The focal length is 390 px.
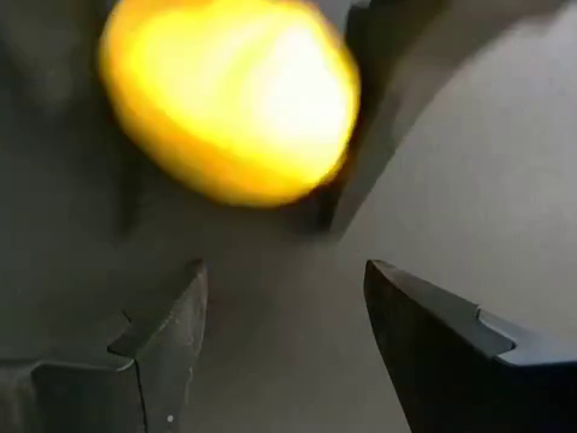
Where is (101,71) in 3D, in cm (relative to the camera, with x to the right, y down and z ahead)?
(-4.5, -3.5, 9.0)

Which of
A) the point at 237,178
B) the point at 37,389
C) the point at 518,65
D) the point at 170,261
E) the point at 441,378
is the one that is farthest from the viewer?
the point at 518,65

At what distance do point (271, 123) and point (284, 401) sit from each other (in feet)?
0.32

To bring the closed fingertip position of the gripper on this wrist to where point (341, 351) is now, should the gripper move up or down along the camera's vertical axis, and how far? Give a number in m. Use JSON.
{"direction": "down", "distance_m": 0.032}

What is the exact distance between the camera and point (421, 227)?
0.527ft

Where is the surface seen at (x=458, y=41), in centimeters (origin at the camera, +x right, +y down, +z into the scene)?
(4.0, -4.1, 9.5)

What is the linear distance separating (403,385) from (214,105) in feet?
0.25

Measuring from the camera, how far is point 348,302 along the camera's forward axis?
0.15 m

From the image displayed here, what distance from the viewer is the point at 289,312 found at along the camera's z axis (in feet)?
0.47

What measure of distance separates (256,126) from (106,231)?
2.80 inches

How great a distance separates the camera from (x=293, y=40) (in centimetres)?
9.1

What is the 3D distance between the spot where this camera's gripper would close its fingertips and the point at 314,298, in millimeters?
38

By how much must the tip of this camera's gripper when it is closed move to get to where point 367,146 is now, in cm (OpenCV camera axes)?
(2.0, -3.8, 0.5)

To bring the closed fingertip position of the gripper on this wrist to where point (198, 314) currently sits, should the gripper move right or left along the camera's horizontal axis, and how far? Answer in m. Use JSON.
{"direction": "left", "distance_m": 0.024}

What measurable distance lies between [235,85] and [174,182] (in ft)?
0.19

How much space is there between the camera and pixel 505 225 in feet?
0.56

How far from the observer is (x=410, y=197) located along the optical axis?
161 mm

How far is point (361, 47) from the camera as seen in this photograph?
114 mm

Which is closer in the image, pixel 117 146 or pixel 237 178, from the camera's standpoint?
pixel 237 178

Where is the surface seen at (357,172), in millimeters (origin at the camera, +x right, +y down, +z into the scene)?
(21, -13, 121)

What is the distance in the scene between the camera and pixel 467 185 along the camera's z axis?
169 mm

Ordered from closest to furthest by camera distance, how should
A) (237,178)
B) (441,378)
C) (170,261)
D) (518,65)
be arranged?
(441,378)
(237,178)
(170,261)
(518,65)

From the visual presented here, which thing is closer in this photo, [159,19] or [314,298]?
[159,19]

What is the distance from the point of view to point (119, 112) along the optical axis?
92mm

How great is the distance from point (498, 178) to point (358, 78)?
0.10 metres

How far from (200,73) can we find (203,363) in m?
0.09
